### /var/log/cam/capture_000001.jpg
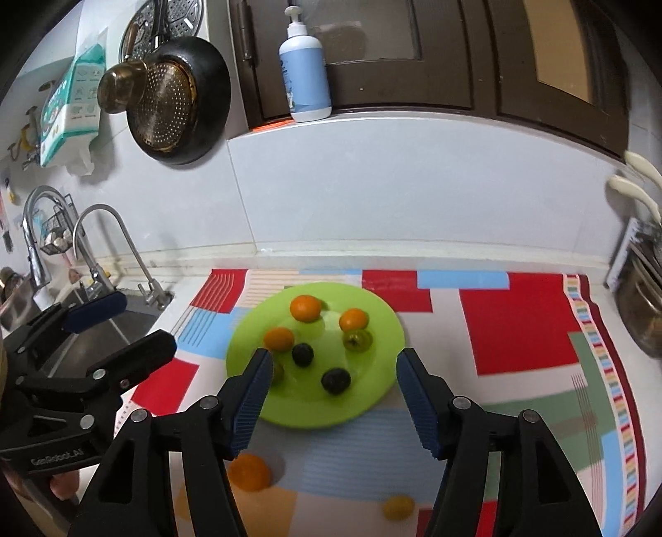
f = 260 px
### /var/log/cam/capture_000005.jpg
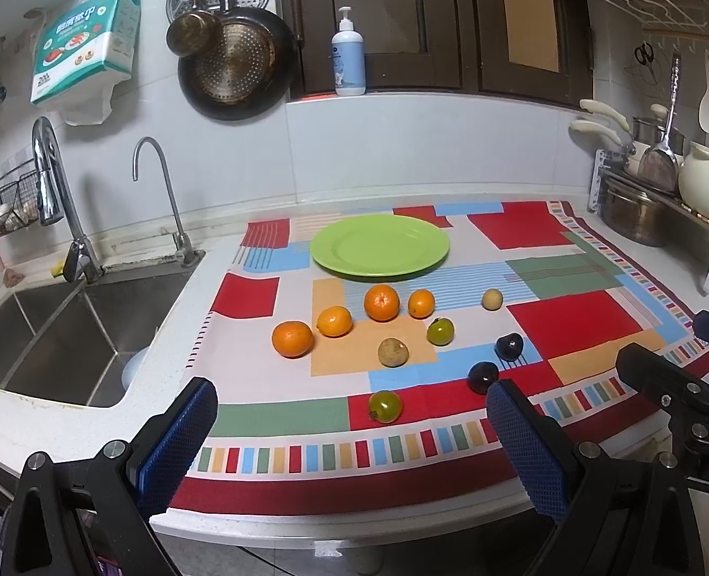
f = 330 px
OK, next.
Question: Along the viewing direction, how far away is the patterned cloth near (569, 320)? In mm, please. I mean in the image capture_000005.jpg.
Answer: 341 millimetres.

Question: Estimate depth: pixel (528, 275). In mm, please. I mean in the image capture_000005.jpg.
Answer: It's 433 millimetres away.

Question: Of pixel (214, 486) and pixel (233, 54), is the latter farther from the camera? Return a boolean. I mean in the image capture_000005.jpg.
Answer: True

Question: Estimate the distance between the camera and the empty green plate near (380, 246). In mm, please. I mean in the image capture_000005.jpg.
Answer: Maybe 524 millimetres.

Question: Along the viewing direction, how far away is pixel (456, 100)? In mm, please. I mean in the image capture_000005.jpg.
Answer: I'd estimate 539 millimetres.

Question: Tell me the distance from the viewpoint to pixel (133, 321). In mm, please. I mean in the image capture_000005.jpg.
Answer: Pixel (133, 321) sits about 595 millimetres away.

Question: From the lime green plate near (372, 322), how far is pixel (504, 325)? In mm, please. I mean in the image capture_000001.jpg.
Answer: Straight line: 188 millimetres.

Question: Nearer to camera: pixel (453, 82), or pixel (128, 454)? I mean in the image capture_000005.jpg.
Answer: Pixel (128, 454) is closest.

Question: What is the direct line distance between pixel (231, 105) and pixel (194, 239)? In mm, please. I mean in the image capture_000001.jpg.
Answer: ~270 millimetres

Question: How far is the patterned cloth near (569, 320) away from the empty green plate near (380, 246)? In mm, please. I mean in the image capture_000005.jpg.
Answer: Just about 309 millimetres.

